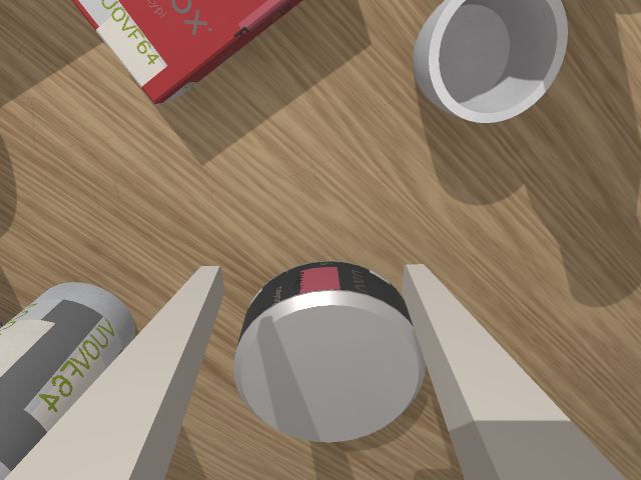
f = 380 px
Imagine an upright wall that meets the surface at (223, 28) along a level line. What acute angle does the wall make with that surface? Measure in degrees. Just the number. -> 90
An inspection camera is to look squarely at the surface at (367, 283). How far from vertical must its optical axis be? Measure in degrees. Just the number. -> 90
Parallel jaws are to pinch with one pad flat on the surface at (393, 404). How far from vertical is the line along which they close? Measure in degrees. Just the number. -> 0
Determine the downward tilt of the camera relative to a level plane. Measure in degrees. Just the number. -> 66
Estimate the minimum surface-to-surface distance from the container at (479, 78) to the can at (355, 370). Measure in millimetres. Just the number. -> 74
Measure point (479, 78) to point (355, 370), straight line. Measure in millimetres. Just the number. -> 128
